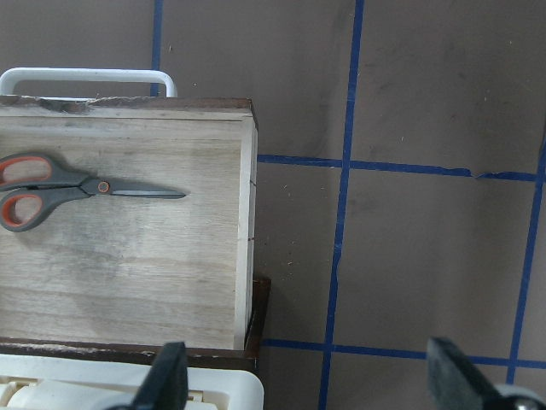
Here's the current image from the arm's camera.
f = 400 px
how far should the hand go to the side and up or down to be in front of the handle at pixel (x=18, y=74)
Left: 255 mm; up: 159 mm.
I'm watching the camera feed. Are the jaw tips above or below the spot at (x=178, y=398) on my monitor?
Above.
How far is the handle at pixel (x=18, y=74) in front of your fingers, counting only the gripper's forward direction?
Roughly 225 mm.
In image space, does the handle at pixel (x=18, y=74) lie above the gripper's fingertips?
Yes.
